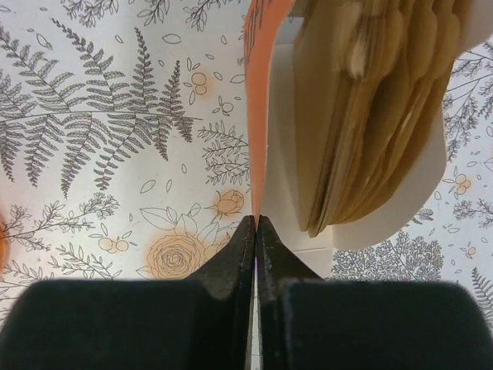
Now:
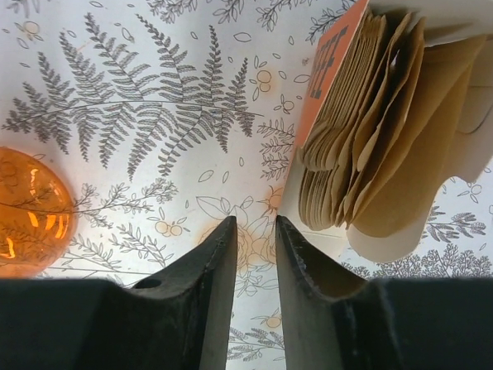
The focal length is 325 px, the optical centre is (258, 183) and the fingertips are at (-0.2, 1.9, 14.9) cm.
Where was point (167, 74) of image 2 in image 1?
[94, 81]
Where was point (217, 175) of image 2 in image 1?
[159, 184]
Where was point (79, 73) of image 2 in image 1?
out of view
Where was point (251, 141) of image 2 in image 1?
[191, 147]
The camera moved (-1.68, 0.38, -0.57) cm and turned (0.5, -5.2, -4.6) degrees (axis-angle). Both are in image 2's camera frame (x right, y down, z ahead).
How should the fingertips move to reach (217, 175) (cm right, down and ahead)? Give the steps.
Match in image 1: (159, 184)
Lens distortion: small
Corrected for the turn = (159, 184) rotated by (-0.5, 5.2, 4.6) degrees = (191, 180)
Shift in x = 191 - 217 = -26 px
Pixels from centre = 191 - 258 = -67 px
Depth = (focal length * move right - pixels from centre * move ahead) / shift = (325 * (-1.68) - (-67) * (-0.57)) / (-26) = (-546 - 38.19) / (-26) = -584.19 / (-26) = 22.5 cm
Right of the camera = (x - centre x) * depth / focal length = (217 - 258) * 22.5 / 325 = -2.8 cm
Down from the camera = (y - centre y) * depth / focal length = (175 - 183) * 22.5 / 325 = -0.6 cm
From the fingertips = (right, down, depth) - fingertips = (-2.8, -0.6, 22.5) - (-0.2, 1.9, 14.9) = (-2.6, -2.5, 7.6) cm
Between the fingers? no
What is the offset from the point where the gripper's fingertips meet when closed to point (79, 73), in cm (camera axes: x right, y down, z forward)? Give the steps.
Match in image 1: out of view, so can't triangulate
Depth by eye: about 19.7 cm
Right of the camera = (x - centre x) * depth / focal length = (79 - 258) * 19.7 / 325 = -10.9 cm
Down from the camera = (y - centre y) * depth / focal length = (73 - 183) * 19.7 / 325 = -6.7 cm
From the fingertips = (right, down, depth) - fingertips = (-10.9, -6.7, 19.7) - (-0.2, 1.9, 14.9) = (-10.7, -8.6, 4.8) cm
Between the fingers? no
